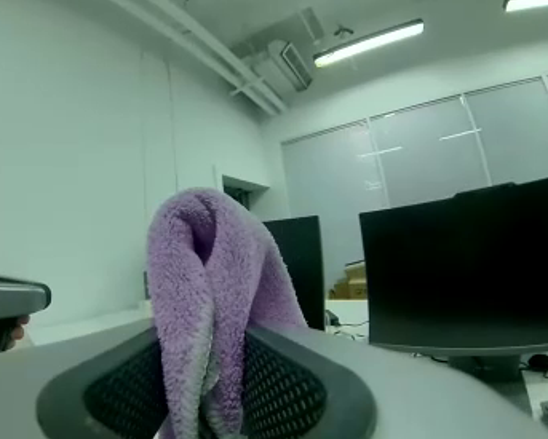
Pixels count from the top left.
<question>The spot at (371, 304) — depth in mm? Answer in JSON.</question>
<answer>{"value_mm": 568}</answer>
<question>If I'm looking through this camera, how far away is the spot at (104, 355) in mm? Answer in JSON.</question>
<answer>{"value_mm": 59}</answer>
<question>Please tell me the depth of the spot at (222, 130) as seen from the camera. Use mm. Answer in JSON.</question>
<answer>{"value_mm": 2484}</answer>
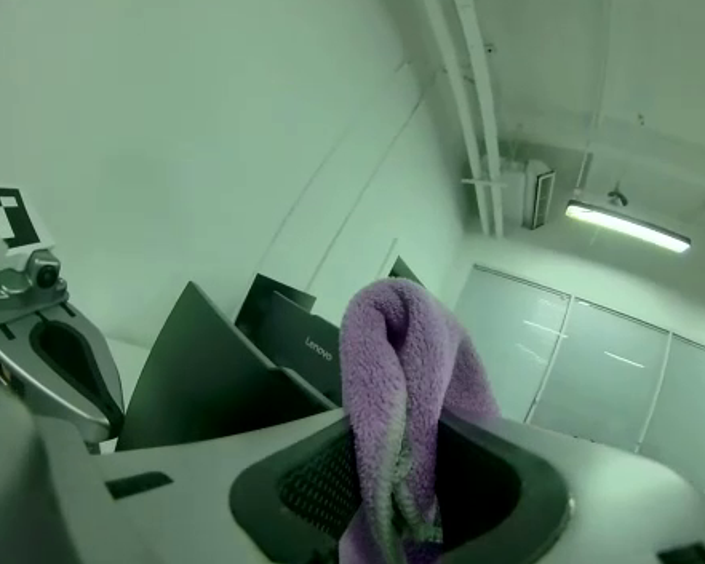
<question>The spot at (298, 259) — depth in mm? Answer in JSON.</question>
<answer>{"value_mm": 1229}</answer>
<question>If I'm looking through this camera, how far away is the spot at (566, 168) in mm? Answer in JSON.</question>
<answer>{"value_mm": 1822}</answer>
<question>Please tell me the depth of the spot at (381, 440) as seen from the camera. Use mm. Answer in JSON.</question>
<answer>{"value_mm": 72}</answer>
